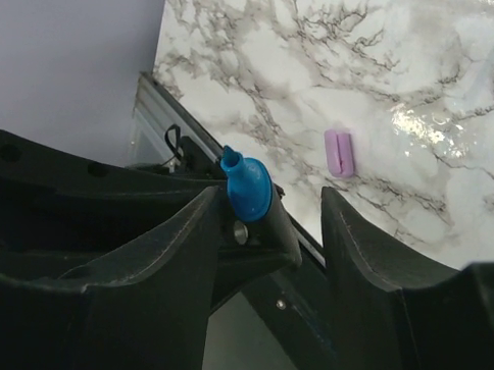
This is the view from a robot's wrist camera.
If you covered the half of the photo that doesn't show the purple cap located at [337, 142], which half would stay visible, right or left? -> right
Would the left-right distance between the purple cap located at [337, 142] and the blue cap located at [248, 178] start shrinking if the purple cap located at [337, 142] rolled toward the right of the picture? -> no
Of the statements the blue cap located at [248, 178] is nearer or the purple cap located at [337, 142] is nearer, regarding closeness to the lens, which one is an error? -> the purple cap is nearer
